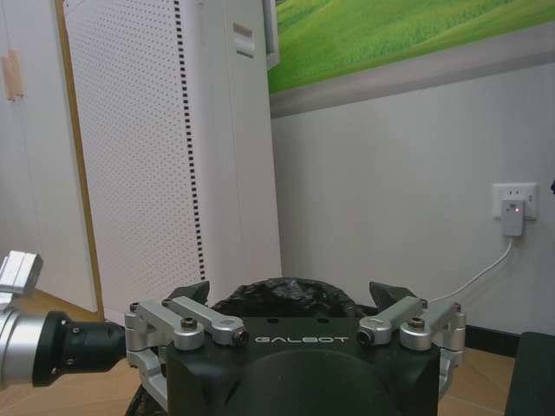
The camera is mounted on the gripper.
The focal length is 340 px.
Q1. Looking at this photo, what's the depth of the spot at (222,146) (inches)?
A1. 31.2

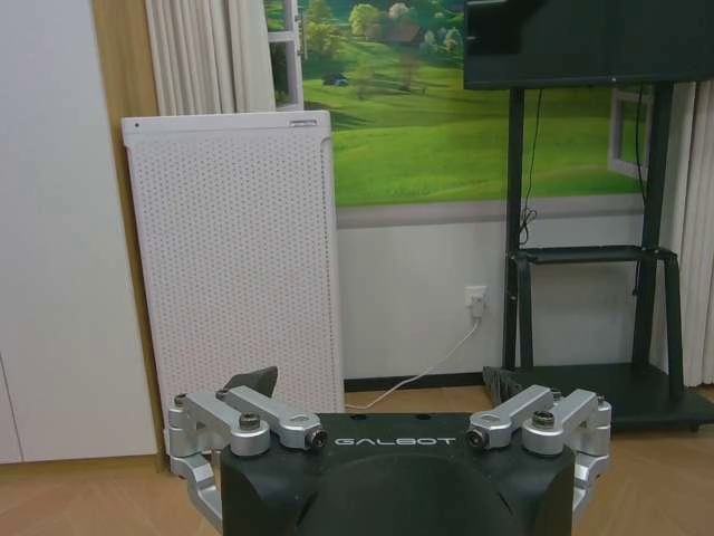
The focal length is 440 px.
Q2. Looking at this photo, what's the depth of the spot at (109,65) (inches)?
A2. 46.0

